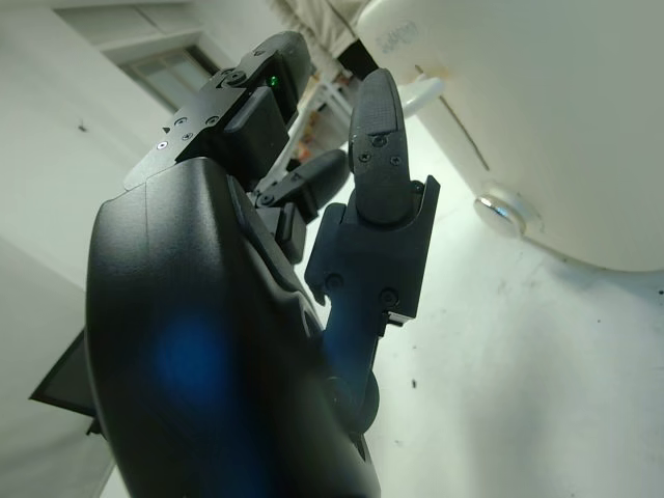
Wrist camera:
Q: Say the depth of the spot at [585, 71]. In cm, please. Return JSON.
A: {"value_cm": 6.9}
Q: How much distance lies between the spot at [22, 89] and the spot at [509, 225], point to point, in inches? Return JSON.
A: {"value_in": 84.5}
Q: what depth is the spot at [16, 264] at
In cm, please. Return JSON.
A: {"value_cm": 119.6}
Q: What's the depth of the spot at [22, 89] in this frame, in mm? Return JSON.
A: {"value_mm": 1441}
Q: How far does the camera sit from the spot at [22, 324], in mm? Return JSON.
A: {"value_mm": 1141}
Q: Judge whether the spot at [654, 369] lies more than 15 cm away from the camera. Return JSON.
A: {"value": false}
